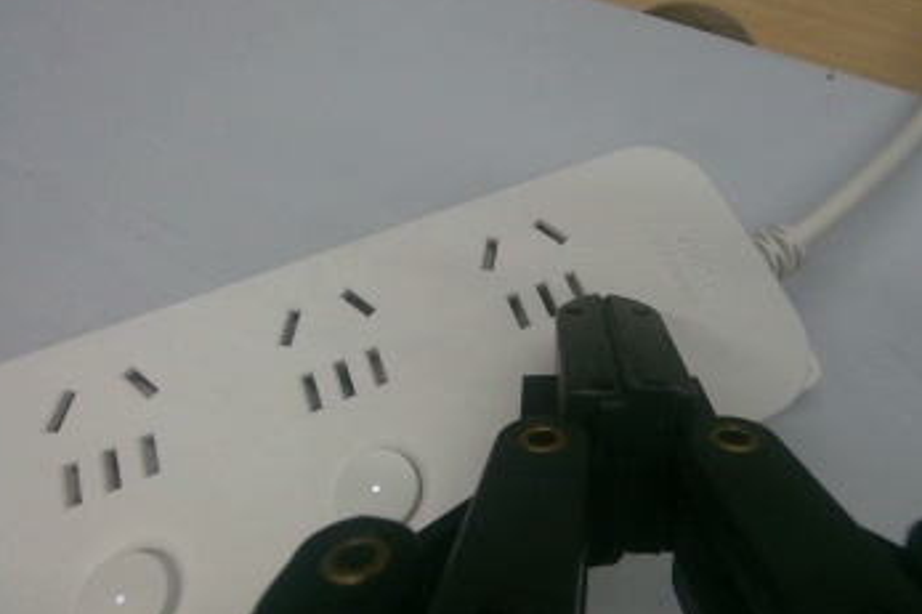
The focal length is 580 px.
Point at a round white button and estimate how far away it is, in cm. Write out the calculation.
Location: (381, 479)
Opposite edges: (338, 485), (421, 485)
Apparent span = 421 − 338 = 83 px
True span ≈ 1.5 cm
Distance from the camera = focal length × true span ÷ apparent span = 580 × 1.5 ÷ 83 = 10.5 cm
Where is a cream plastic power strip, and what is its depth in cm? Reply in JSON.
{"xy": [298, 402], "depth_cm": 11.2}
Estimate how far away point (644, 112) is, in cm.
18.3
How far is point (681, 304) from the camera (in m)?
0.12
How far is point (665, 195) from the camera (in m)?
0.13
